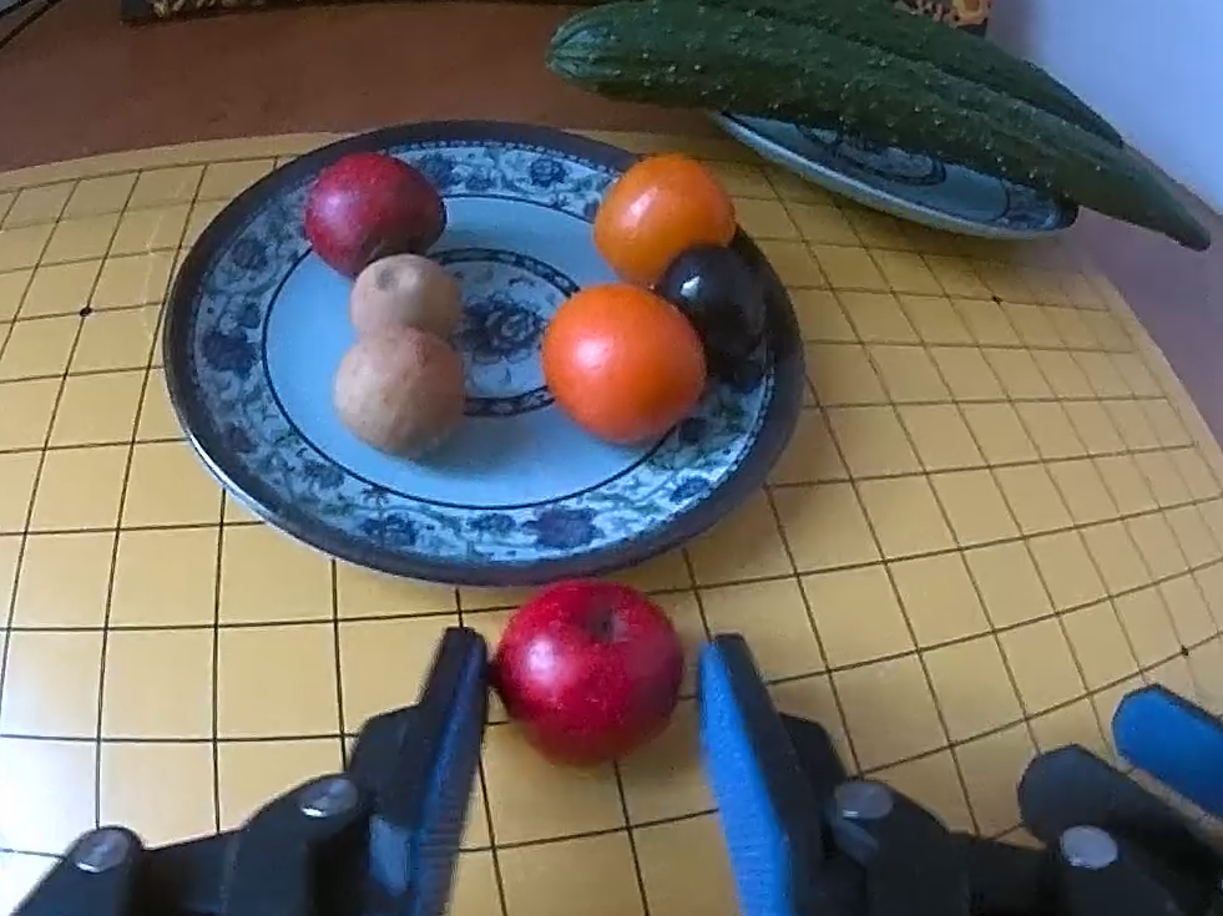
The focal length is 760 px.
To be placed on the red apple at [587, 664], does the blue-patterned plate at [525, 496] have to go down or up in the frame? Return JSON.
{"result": "down"}
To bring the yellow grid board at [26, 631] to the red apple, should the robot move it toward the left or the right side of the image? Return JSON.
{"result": "right"}
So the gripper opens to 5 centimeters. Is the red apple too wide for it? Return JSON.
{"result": false}
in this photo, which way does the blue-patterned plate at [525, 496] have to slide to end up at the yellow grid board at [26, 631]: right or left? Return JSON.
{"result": "left"}
